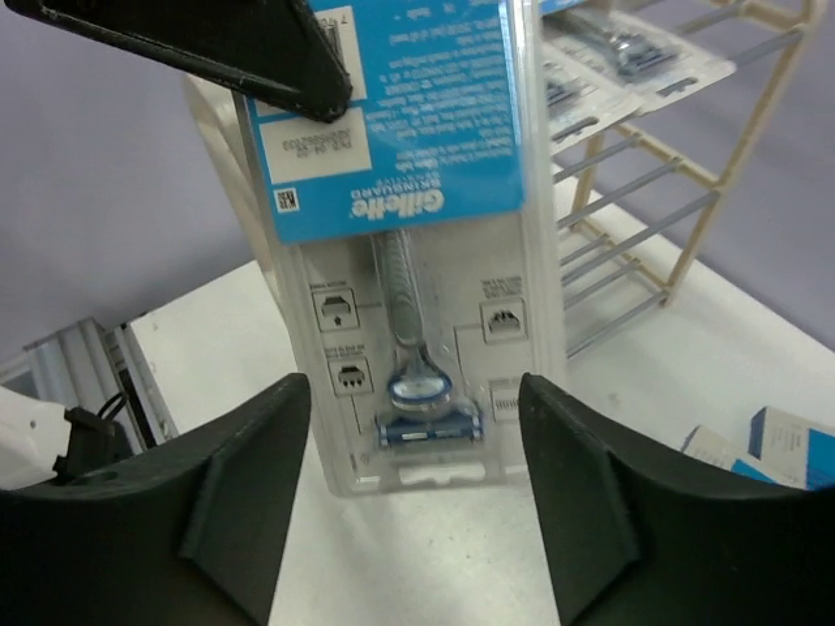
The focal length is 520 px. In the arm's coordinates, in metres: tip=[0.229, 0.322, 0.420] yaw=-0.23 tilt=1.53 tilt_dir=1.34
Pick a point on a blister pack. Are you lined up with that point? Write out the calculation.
Blister pack: at (642, 58)
Where the gripper would land if it went straight down: (446, 603)
Error right in the picture ≈ 0.162 m
Error up in the picture ≈ 0.289 m
Picture right, in the arm's axes = (cos(yaw), sin(yaw)) = (cos(-0.23), sin(-0.23)) = (0.974, -0.228)
Picture up, in the arm's axes = (-sin(yaw), cos(yaw)) = (0.228, 0.974)
Move = error right × picture right + error up × picture up = 0.162 × (0.974, -0.228) + 0.289 × (0.228, 0.974) = (0.224, 0.245) m
New position = tip + move = (0.229, 0.322) + (0.224, 0.245) = (0.453, 0.567) m
Length of the move = √(0.224² + 0.245²) = 0.332 m
Lined up (within 0.02 m)? 0.332 ≥ 0.02, so no
